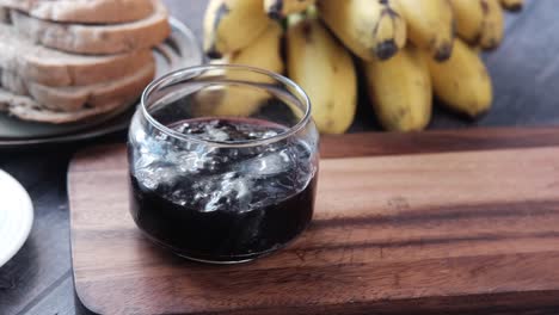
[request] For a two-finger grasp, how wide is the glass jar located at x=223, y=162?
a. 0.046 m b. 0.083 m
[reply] b. 0.083 m
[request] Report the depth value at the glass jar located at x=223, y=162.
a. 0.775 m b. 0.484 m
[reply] b. 0.484 m
